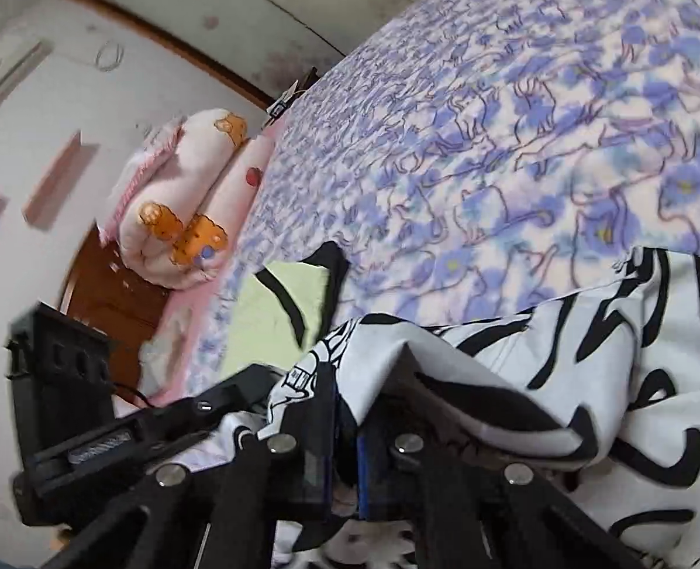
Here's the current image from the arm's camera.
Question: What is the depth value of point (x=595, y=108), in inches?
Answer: 11.1 in

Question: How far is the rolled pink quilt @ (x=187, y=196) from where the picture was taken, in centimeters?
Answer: 101.6 cm

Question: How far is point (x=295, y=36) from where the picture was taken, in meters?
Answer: 1.660 m

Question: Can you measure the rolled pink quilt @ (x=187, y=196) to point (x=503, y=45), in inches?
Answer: 37.7 in

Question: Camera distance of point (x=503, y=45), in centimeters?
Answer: 46.1 cm

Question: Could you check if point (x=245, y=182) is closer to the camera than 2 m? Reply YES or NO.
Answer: YES

